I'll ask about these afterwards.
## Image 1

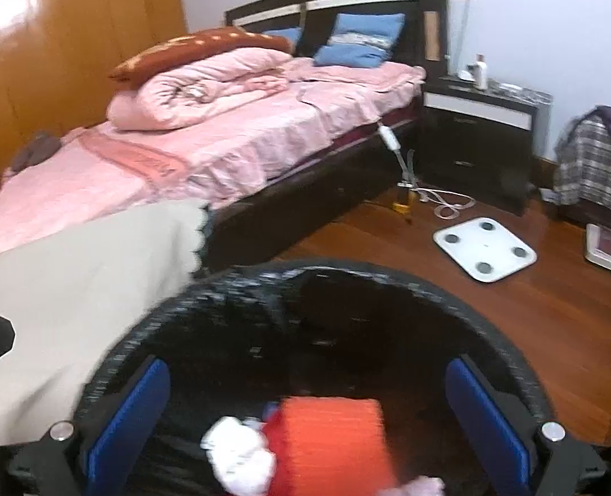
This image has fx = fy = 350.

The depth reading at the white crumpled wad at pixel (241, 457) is 27 cm.
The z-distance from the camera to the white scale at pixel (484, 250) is 105 cm.
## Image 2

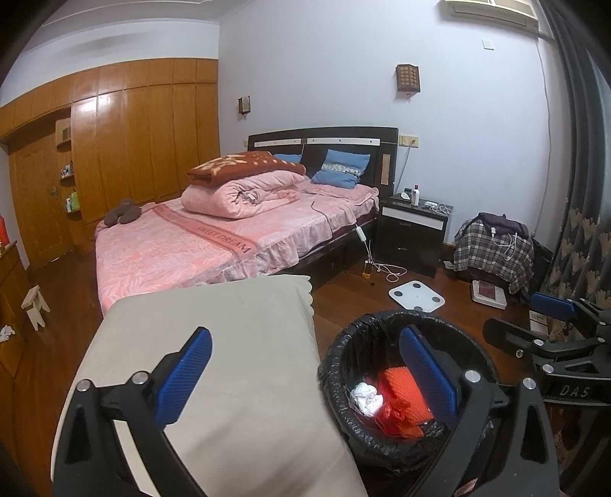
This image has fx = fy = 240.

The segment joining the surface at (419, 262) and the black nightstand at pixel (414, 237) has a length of 19 cm.
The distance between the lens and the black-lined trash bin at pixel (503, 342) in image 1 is 22 cm.
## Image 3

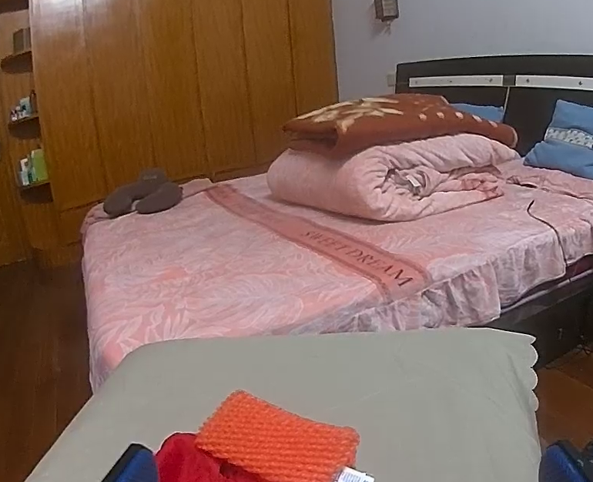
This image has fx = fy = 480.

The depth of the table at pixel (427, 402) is 50 cm.
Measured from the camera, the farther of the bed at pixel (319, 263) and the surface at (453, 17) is the surface at (453, 17).
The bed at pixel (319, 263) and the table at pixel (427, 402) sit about 65 cm from each other.
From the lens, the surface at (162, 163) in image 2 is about 261 cm away.
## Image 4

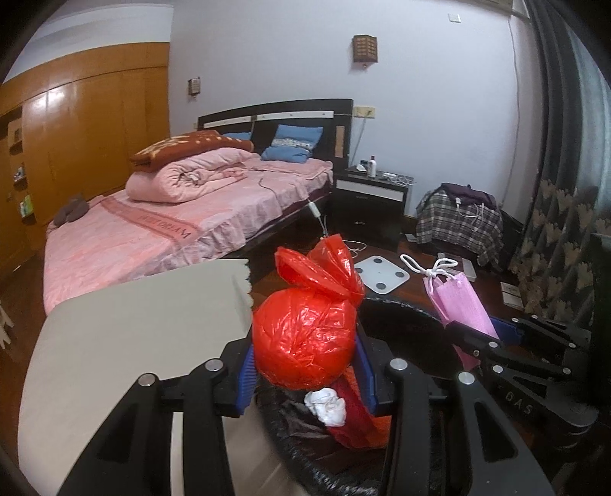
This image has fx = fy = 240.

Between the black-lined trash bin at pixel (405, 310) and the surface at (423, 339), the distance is 7 cm.
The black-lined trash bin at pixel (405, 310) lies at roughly 38 cm from the camera.
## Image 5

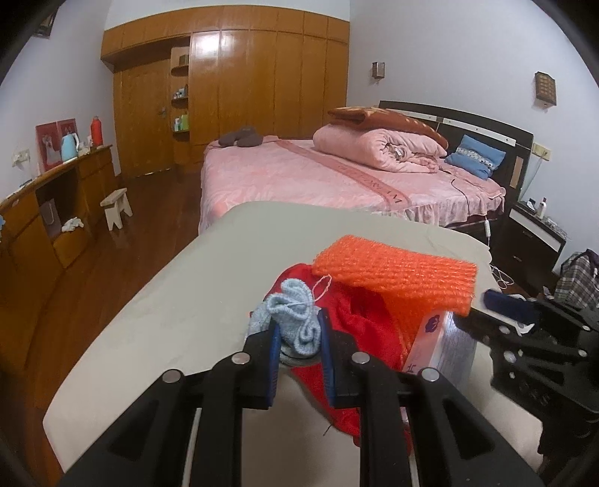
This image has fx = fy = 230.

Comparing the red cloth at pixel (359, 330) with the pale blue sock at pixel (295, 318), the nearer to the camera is the pale blue sock.
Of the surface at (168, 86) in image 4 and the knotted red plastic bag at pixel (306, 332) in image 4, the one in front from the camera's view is the knotted red plastic bag at pixel (306, 332) in image 4.
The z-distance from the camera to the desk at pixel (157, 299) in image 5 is 25 cm.
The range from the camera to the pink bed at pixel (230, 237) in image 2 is 107 cm.
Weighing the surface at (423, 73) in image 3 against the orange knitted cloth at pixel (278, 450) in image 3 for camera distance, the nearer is the orange knitted cloth at pixel (278, 450) in image 3.
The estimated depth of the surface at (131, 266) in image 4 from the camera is 63 cm.
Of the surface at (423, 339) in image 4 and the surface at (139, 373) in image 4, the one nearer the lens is the surface at (139, 373) in image 4.
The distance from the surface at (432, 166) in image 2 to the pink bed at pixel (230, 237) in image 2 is 155 cm.
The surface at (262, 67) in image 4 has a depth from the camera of 164 cm.
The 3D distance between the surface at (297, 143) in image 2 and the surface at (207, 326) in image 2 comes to 221 cm.
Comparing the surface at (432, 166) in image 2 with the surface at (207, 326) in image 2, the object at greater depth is the surface at (432, 166) in image 2.
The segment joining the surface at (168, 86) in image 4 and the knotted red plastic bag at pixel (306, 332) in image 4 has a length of 394 cm.
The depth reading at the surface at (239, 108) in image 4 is 195 cm.
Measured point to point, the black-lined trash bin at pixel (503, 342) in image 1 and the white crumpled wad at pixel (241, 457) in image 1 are 24 cm apart.
